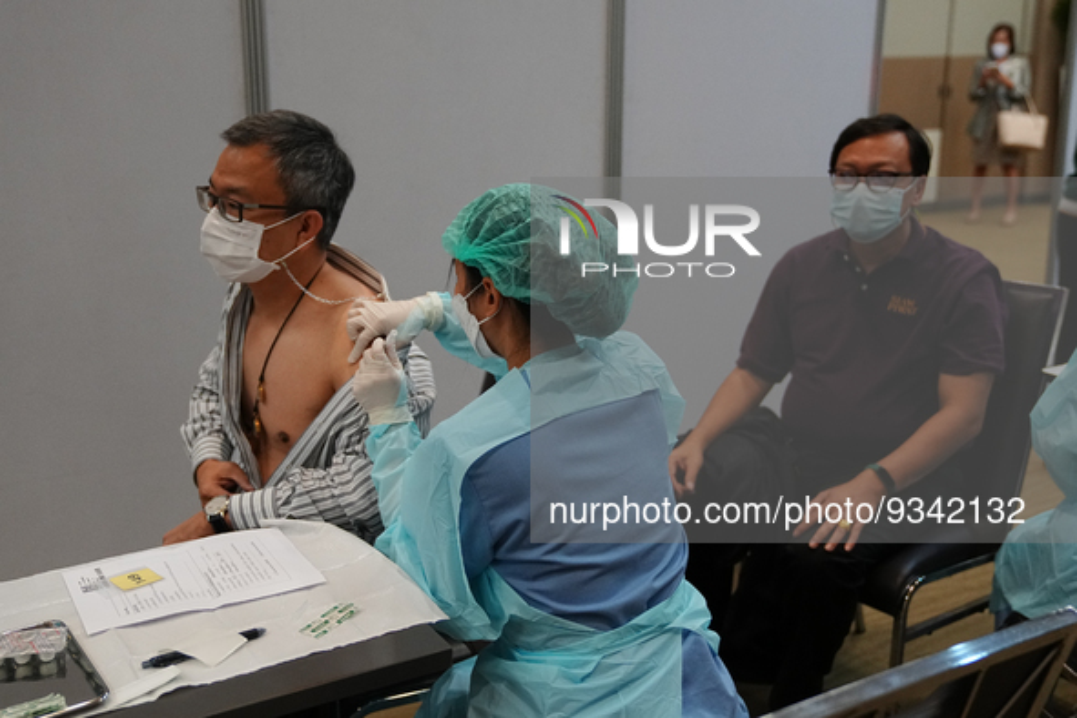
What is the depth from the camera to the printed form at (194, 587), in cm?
128.2
